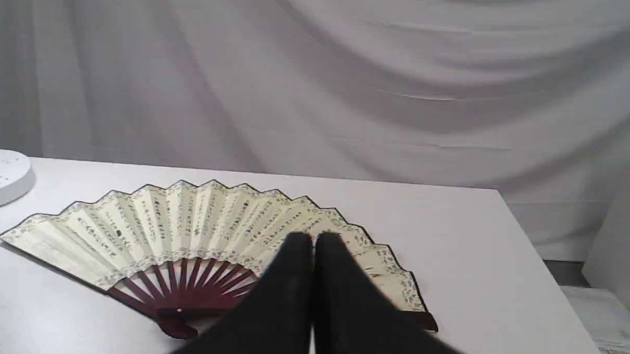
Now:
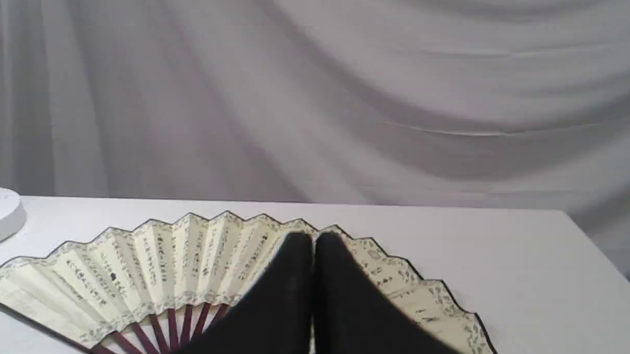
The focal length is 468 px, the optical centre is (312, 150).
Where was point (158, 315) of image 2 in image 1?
[159, 266]
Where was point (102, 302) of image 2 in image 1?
[112, 254]
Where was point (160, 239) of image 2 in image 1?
[156, 202]
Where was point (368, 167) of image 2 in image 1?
[339, 137]
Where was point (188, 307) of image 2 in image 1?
[183, 260]
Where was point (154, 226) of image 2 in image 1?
[150, 191]
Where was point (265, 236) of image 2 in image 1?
[246, 203]
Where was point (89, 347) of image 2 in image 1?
[106, 289]
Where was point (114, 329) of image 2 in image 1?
[124, 276]
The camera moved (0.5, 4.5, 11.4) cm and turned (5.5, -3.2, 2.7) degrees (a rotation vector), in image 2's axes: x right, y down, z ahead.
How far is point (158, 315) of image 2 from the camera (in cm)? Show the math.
In image 1: (159, 266)
Lens distortion: small
Without the rotation = (159, 266) rotated by (-5.5, 3.2, -2.7) degrees = (190, 319)
Shift in x = 190 - 158 = 32 px
Pixels from centre = 190 - 312 = -122 px
Depth = (focal length * move right - pixels from centre * move ahead) / shift = (468 * 0.5 - (-122) * 11.4) / 32 = (234 - (-1390.8)) / 32 = 1624.8 / 32 = 50.8 cm
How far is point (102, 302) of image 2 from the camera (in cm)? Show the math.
In image 1: (112, 254)
Lens distortion: small
Without the rotation = (112, 254) rotated by (-5.5, 3.2, -2.7) degrees = (143, 308)
Shift in x = 143 - 102 = 41 px
Pixels from centre = 143 - 312 = -169 px
Depth = (focal length * move right - pixels from centre * move ahead) / shift = (468 * 0.5 - (-169) * 11.4) / 41 = (234 - (-1926.6)) / 41 = 2160.6 / 41 = 52.7 cm
